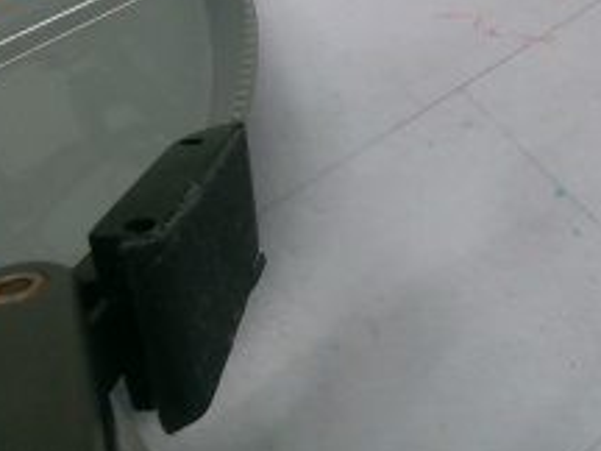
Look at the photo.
Prompt: How far away does the point at (410, 263) sit from the point where this was shot?
Response: The depth is 14.9 centimetres.

Prompt: How far back from the point at (304, 441) is the point at (402, 18) along the optical axis?
Response: It's 5.0 centimetres deeper.

Prompt: The point at (527, 29) vs the point at (404, 307): is the first one nearer the camera? Yes or no?
Response: no

